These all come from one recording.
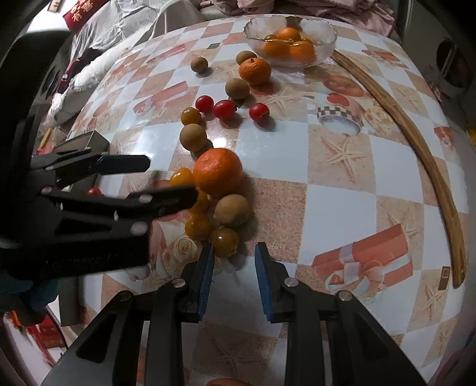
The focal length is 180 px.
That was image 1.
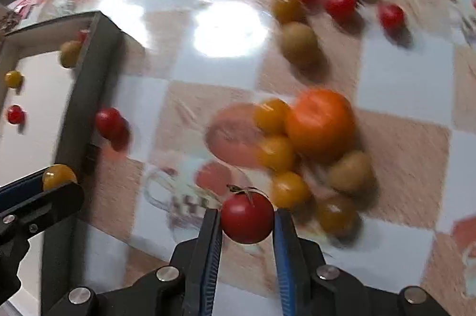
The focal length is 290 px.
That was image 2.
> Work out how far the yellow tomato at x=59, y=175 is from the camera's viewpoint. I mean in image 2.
~144 millimeters
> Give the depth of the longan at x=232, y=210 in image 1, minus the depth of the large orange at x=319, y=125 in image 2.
-21 millimeters
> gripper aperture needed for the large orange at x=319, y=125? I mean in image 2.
~37 millimeters
